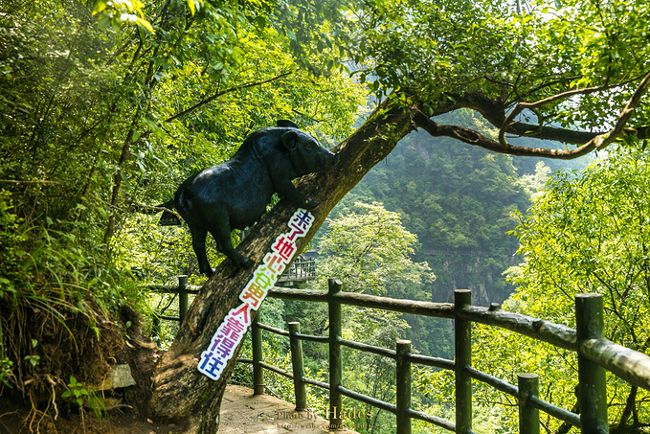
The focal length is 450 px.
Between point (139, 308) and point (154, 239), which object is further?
point (154, 239)

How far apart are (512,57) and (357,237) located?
535 inches

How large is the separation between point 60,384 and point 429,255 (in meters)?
38.1

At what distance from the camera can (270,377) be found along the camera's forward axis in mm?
5820

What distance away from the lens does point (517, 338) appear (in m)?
8.09

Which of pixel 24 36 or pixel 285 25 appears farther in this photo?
pixel 285 25

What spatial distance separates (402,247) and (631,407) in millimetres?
11796

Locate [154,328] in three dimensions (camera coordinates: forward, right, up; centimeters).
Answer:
(346, -130, -85)

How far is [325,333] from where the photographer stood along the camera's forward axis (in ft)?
63.2

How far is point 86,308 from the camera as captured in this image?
218 cm

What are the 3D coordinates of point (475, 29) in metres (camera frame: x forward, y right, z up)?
(3.45, 1.14, 1.43)

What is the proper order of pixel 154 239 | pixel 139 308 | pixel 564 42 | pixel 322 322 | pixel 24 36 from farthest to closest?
1. pixel 322 322
2. pixel 154 239
3. pixel 564 42
4. pixel 139 308
5. pixel 24 36

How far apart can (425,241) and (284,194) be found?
1456 inches

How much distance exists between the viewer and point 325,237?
62.8 feet

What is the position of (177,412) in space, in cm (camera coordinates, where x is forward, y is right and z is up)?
(252, -82, -108)

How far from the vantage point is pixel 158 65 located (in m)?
2.75

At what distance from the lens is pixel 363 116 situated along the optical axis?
3.60m

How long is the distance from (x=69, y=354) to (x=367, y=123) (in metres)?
2.43

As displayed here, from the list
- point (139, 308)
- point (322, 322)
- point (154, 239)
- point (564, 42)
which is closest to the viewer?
point (139, 308)

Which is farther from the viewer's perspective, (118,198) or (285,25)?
(285,25)

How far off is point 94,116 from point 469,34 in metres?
2.75

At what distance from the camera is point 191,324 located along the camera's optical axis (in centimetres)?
283

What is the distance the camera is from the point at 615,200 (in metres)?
7.09
